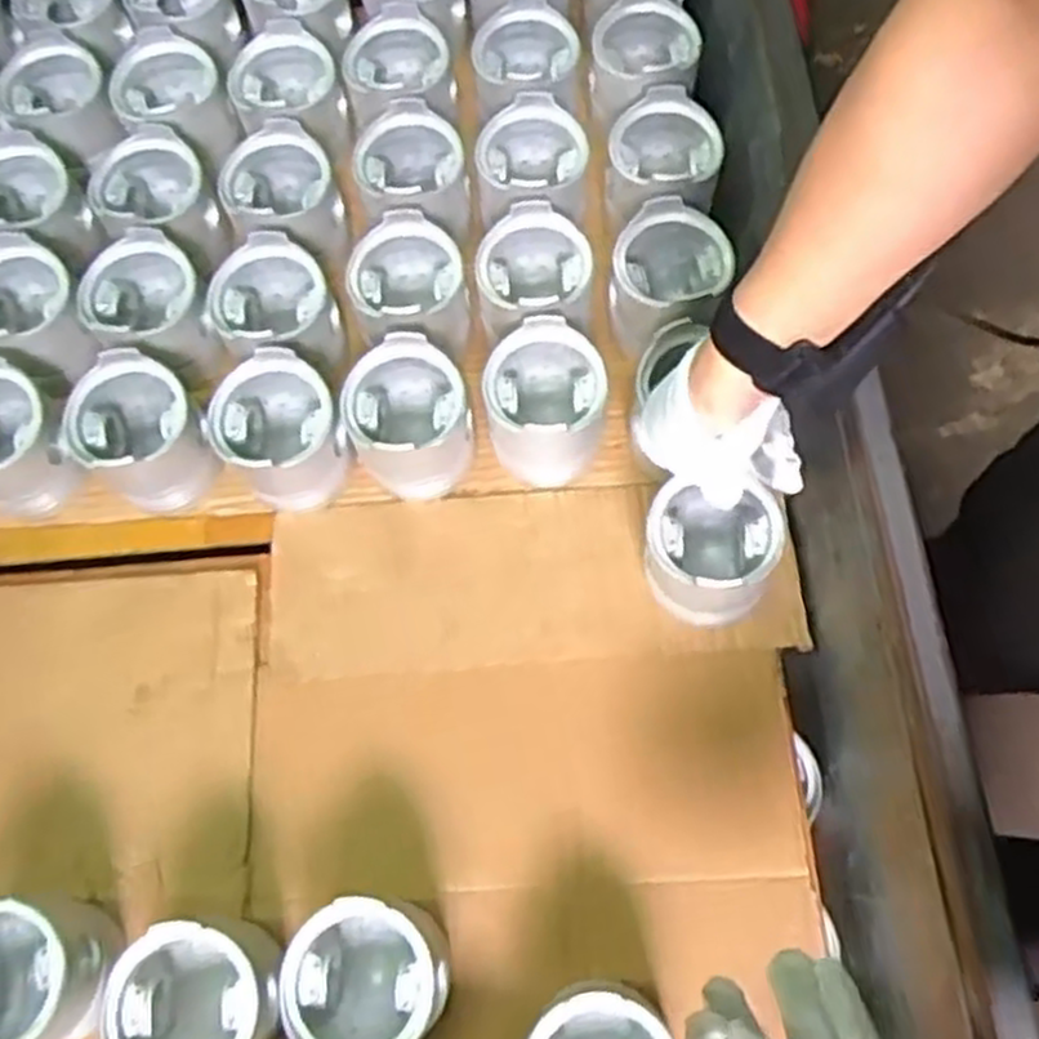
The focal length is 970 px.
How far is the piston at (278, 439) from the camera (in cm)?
69.2
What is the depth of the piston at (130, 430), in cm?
69.7
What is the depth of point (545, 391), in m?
0.651
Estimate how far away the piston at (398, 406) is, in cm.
68.9
